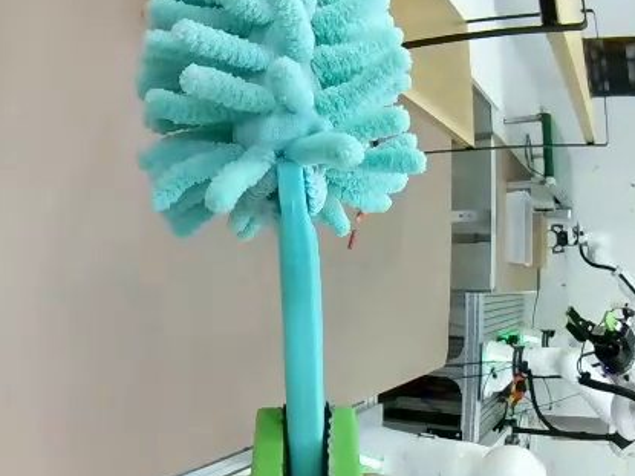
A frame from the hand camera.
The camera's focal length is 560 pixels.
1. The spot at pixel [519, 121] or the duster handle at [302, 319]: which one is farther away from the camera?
The spot at pixel [519, 121] is more distant.
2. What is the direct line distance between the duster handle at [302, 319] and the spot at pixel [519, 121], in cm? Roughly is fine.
About 250 cm.
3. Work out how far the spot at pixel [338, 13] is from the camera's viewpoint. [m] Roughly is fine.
0.16 m.
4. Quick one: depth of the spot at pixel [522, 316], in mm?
Somewhere near 2900 mm.
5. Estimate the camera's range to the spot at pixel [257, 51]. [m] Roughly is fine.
0.15 m.
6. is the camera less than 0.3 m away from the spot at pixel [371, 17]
yes
